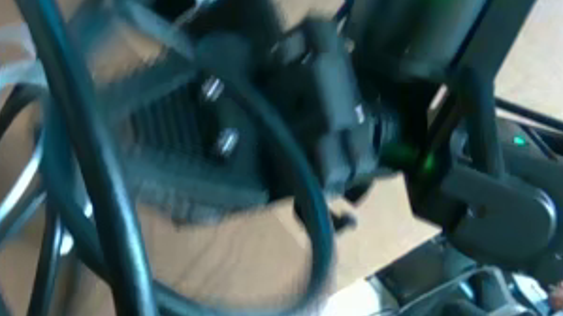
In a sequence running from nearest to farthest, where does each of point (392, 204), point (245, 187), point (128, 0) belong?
point (245, 187)
point (128, 0)
point (392, 204)

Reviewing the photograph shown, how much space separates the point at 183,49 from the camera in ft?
0.724

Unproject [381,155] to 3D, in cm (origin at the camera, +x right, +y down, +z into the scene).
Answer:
(4.3, -0.1, 28.9)

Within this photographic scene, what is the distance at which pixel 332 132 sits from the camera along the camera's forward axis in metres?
0.218

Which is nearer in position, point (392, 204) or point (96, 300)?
point (96, 300)

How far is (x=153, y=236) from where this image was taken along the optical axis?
63.6 cm

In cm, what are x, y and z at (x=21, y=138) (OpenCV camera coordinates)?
(-24.4, -1.9, 54.3)

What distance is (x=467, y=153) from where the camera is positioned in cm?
28.5

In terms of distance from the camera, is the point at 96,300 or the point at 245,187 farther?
the point at 96,300

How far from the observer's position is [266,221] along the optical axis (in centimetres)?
93.7

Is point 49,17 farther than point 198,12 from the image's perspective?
No

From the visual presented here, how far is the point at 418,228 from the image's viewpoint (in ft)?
3.134

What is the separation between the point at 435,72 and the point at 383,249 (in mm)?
725

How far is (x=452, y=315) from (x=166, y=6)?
1.979 meters

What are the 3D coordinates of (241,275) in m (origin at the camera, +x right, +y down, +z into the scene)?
(-0.051, 0.145, 0.753)

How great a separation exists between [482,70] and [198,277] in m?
0.454

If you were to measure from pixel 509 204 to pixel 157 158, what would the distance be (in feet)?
0.514

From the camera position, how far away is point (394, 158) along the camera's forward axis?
0.295m

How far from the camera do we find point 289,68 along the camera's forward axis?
230 mm

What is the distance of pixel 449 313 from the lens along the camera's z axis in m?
2.079

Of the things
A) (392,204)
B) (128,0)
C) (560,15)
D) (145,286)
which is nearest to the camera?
(145,286)

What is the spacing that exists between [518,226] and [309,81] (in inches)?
4.85

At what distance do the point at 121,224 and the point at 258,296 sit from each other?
2.301ft
